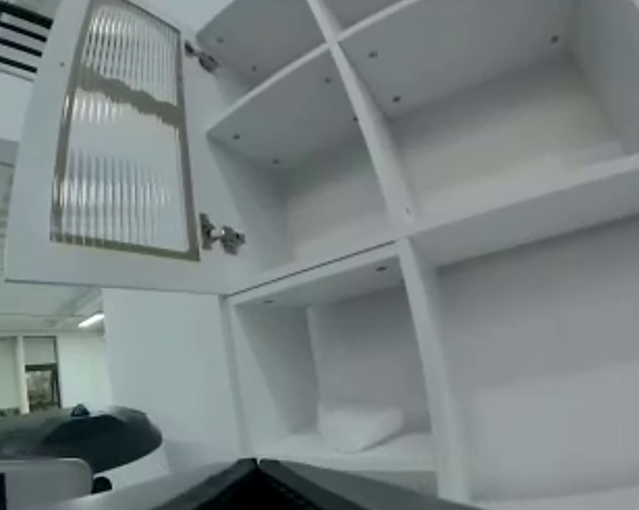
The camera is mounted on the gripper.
What is the direct line distance between the tissue pack @ (359, 430) and the spot at (177, 488)? -> ~34.7 centimeters
Which is closer: the spot at (544, 303), the spot at (92, 59)? -> Looks like the spot at (92, 59).
Is the spot at (328, 100) or is the tissue pack @ (359, 430) the farther one from the camera? -> I think the spot at (328, 100).
